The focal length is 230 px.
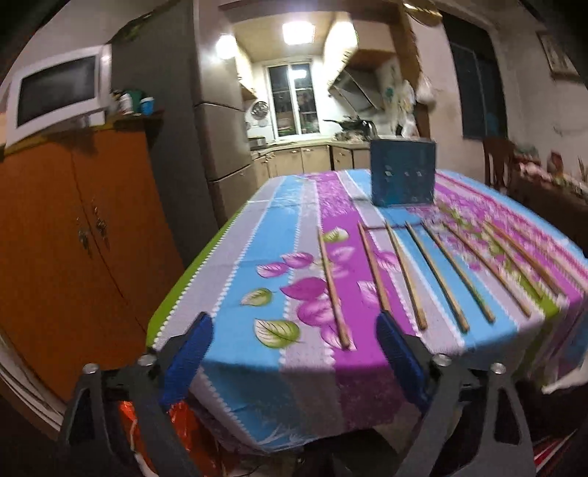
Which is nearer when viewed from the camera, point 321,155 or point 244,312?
point 244,312

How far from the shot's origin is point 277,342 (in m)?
0.19

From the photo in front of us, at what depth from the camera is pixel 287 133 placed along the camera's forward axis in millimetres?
3365

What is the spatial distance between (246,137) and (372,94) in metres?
1.67

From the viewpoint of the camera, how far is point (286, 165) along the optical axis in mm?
3095

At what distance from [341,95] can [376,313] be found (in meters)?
3.17

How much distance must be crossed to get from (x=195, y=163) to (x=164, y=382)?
3.204ft

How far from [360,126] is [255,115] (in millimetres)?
1910

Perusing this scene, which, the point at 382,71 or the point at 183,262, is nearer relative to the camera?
the point at 183,262

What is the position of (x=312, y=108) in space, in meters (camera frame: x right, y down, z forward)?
(0.310, -2.333, 3.188)

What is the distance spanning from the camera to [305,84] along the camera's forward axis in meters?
2.97

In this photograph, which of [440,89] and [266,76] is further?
[266,76]

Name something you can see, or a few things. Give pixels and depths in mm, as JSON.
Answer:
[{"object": "blue holder", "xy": [402, 172], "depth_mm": 389}, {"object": "table", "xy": [257, 352], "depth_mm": 180}]

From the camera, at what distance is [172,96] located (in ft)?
2.32

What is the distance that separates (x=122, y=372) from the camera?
0.180 ft

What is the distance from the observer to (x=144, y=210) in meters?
0.73

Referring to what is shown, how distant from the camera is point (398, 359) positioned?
0.08 meters

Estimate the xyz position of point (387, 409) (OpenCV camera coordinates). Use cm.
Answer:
(9.4, 15.9, 16.9)
